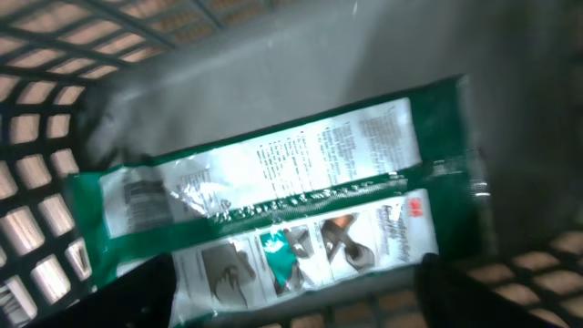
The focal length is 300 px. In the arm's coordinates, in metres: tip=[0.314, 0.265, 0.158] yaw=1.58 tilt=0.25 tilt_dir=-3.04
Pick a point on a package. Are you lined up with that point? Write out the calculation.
Package: at (306, 204)
Where the gripper would land: (297, 173)
Gap right in the image ≈ 0.007 m
Gap up in the image ≈ -0.024 m
Image right, in the arm's axes = (cos(yaw), sin(yaw)) = (cos(1.58), sin(1.58)) = (-0.009, 1.000)
Image up, in the arm's axes = (-sin(yaw), cos(yaw)) = (-1.000, -0.009)
Move = gap right · image right + gap up · image up = 0.007 · (-0.009, 1.000) + (-0.024) · (-1.000, -0.009) = (0.024, 0.007) m
Goal = tip + move = (0.314, 0.265) + (0.024, 0.007) = (0.338, 0.272) m
Distance to move = √(0.024² + 0.007²) = 0.025 m
Lined up (within 0.02 m)? 0.025 ≥ 0.02, so no
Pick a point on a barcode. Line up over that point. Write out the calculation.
Barcode: at (147, 199)
Where the gripper would land: (297, 173)
Gap right in the image ≈ -0.112 m
Gap up in the image ≈ -0.019 m
Image right, in the arm's axes = (cos(yaw), sin(yaw)) = (cos(1.58), sin(1.58)) = (-0.009, 1.000)
Image up, in the arm's axes = (-sin(yaw), cos(yaw)) = (-1.000, -0.009)
Move = gap right · image right + gap up · image up = -0.112 · (-0.009, 1.000) + (-0.019) · (-1.000, -0.009) = (0.020, -0.112) m
Goal = tip + move = (0.314, 0.265) + (0.020, -0.112) = (0.334, 0.153) m
Distance to move = √(0.020² + (-0.112)²) = 0.114 m
Lined up before the move (within 0.02 m)? 0.114 ≥ 0.02, so no
